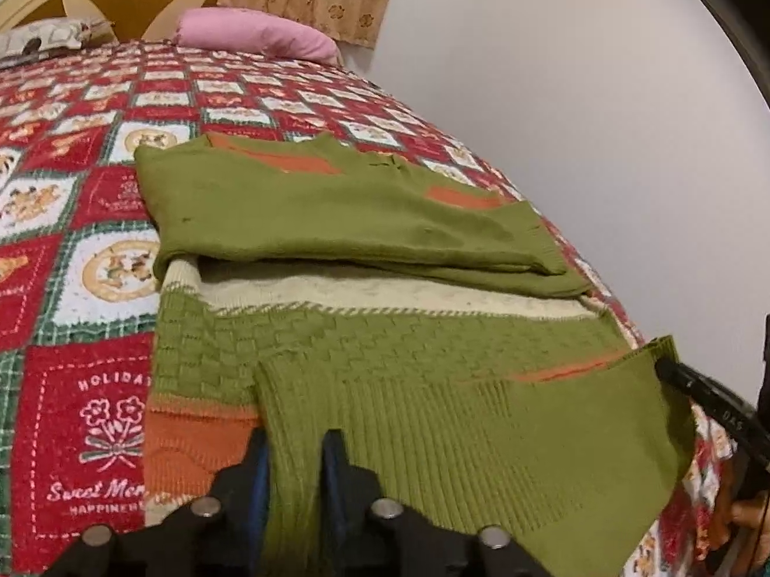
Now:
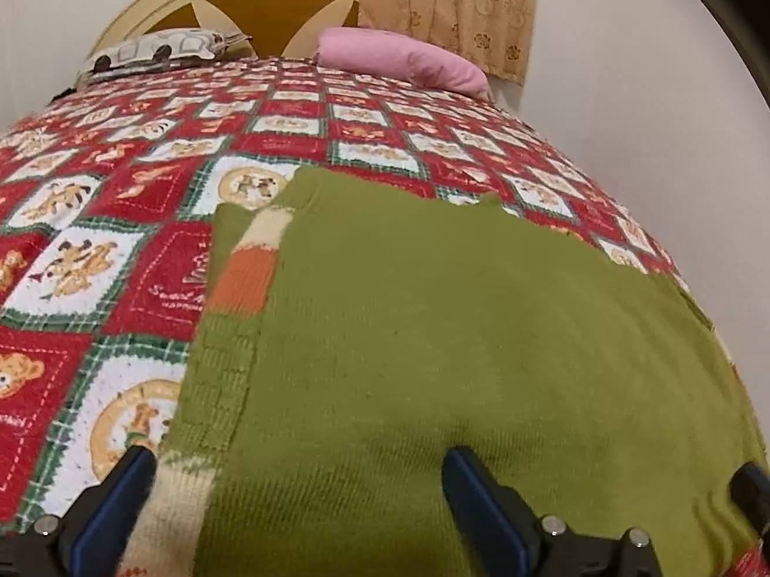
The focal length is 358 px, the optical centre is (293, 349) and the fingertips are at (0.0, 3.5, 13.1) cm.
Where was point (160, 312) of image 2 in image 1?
[110, 212]
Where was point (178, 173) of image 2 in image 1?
[92, 136]
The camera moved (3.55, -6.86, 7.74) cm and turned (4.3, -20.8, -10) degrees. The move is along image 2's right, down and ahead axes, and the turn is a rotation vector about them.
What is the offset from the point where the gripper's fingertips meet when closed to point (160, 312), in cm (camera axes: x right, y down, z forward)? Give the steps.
In image 1: (110, 212)
Lens distortion: too large to triangulate
Depth ≈ 15.5 cm
Right of the camera ≈ -6.1 cm
Down from the camera ≈ -1.7 cm
Offset = (right, down, depth) - fingertips = (-6.1, -1.7, 15.5) - (0.0, 3.5, 13.1) = (-6.1, -5.2, 2.4) cm
Between the fingers? no
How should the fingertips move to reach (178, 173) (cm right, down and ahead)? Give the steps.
In image 1: (92, 136)
Lens distortion: too large to triangulate
Depth ≈ 23.4 cm
Right of the camera ≈ -8.6 cm
Down from the camera ≈ -13.2 cm
Offset = (right, down, depth) - fingertips = (-8.6, -13.2, 23.4) - (0.0, 3.5, 13.1) = (-8.6, -16.7, 10.3) cm
Between the fingers? no
